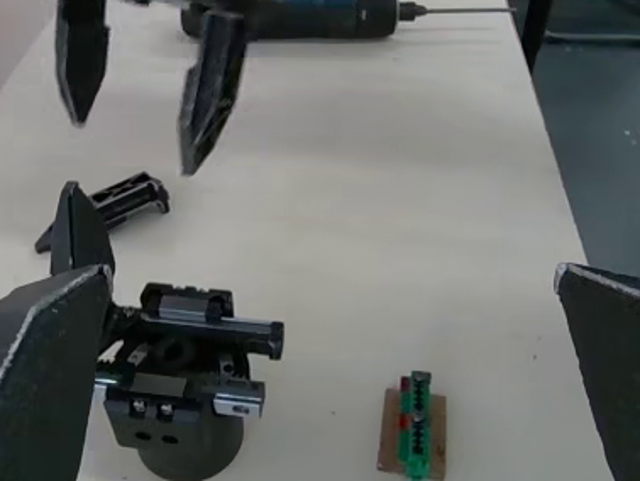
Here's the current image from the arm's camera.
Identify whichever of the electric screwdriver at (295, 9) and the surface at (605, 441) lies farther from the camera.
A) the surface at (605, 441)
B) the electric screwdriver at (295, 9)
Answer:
B
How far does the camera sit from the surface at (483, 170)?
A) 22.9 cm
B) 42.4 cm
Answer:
B
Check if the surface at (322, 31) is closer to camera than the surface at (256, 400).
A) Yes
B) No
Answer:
B
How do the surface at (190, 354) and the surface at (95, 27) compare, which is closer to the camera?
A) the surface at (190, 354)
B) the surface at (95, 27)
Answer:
A
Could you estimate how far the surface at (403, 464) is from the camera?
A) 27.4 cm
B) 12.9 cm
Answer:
A
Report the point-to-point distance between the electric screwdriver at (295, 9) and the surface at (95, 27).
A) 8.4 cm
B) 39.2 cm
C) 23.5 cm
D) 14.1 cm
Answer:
C
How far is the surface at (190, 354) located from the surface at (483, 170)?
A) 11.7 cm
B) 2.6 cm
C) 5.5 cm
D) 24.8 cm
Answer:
D
